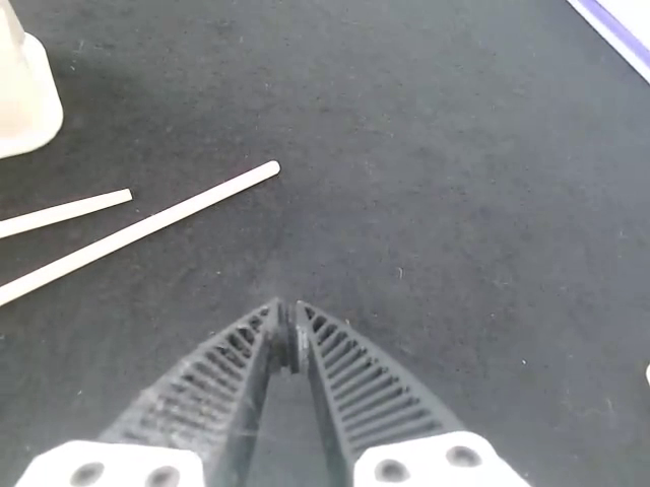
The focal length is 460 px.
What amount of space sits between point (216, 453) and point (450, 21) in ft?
0.772

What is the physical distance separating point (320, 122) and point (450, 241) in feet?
0.257

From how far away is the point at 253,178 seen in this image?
0.195 m

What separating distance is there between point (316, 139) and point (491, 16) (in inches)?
4.85

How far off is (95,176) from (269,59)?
95mm

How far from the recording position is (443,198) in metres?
0.200

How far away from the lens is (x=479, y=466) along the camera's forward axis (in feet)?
0.249

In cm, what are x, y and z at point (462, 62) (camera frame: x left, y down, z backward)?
(-7.1, -8.7, -23.0)

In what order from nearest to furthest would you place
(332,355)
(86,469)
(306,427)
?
(86,469) < (332,355) < (306,427)

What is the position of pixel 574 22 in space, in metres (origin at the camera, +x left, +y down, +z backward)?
(-0.137, -0.115, -0.248)

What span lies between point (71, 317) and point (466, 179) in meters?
0.168

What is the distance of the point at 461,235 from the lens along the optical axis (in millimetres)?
194

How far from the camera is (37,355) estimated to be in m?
0.160

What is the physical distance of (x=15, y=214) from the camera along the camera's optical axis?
7.01 inches

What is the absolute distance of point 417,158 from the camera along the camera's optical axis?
0.677 ft

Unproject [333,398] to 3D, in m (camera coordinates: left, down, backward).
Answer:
(-0.003, 0.033, -0.095)

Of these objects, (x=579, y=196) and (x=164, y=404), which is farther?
(x=579, y=196)

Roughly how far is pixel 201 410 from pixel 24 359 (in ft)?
0.346

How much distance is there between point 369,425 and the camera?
0.287ft

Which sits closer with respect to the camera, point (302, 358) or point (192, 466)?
point (192, 466)

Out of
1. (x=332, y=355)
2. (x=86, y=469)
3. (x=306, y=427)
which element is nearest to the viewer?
(x=86, y=469)

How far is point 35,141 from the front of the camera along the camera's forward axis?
0.190 m

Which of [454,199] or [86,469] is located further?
[454,199]
